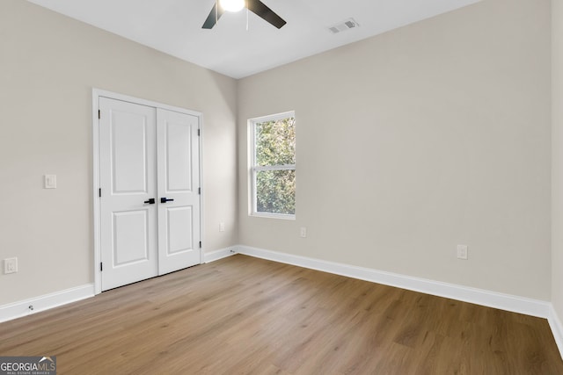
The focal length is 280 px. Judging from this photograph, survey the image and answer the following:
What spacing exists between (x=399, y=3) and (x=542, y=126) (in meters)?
1.66

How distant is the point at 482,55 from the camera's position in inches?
102

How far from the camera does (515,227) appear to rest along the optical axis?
2459mm

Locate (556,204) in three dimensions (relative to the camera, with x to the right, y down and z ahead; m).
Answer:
(2.14, 0.13, 2.14)

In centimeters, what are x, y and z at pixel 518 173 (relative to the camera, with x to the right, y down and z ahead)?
(209, -12, 244)

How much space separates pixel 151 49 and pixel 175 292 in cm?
291

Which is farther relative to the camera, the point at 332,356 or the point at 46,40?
the point at 46,40

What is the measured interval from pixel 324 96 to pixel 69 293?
3582mm

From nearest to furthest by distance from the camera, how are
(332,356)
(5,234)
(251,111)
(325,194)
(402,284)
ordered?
(332,356), (5,234), (402,284), (325,194), (251,111)

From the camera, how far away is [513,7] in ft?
8.05

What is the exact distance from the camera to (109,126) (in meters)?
3.04

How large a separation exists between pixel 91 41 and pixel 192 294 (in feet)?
9.42

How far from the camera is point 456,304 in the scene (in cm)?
261

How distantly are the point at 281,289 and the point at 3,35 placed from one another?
3.48 metres

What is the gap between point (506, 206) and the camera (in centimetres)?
250

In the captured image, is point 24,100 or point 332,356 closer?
point 332,356

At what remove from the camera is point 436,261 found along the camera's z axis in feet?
9.30

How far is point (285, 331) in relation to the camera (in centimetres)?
217

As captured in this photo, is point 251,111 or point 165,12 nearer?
point 165,12

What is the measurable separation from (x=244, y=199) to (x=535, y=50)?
12.3 ft

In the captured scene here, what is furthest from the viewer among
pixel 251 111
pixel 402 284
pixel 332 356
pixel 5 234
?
pixel 251 111

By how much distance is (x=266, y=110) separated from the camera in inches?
165

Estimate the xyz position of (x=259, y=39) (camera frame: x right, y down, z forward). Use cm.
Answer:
(-26, -174, 324)
